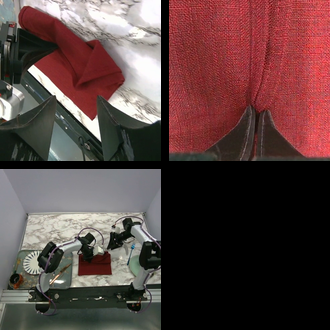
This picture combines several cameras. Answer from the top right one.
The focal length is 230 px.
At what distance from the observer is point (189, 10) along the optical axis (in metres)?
0.120

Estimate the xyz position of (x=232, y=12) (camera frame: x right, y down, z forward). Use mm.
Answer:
(-9, -37, 126)

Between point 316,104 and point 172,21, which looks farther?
point 316,104

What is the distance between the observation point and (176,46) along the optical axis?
0.124 m

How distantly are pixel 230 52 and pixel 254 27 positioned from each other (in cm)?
2.0

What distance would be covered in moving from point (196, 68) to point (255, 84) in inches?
1.40

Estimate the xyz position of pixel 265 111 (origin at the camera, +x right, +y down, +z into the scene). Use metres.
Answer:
(0.010, 0.018, 0.134)

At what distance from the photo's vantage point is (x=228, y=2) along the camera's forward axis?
0.124 metres

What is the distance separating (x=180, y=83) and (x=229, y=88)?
27 millimetres

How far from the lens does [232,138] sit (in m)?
0.093

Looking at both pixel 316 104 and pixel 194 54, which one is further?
pixel 316 104

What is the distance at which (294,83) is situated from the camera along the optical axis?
5.69 inches

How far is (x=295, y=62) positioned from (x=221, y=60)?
0.149ft

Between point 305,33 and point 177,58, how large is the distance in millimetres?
75

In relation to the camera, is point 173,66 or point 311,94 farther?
point 311,94

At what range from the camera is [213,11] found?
0.406 feet

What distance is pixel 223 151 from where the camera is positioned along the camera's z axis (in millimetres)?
79

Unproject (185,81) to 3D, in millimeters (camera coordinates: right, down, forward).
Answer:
(-35, 1, 131)

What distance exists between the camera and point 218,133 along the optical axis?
14.8 cm

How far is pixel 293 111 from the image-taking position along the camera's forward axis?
150 millimetres

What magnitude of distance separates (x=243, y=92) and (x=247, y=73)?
0.042ft
